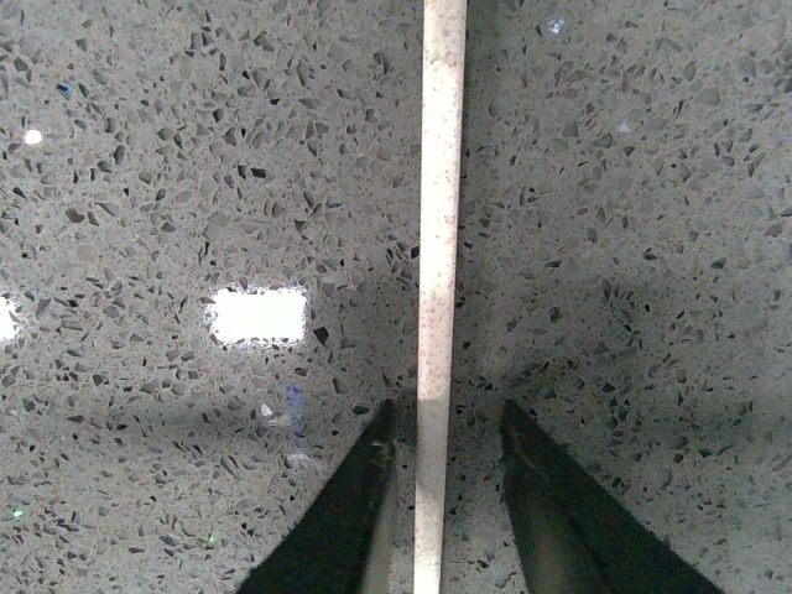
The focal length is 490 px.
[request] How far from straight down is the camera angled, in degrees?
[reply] About 13°
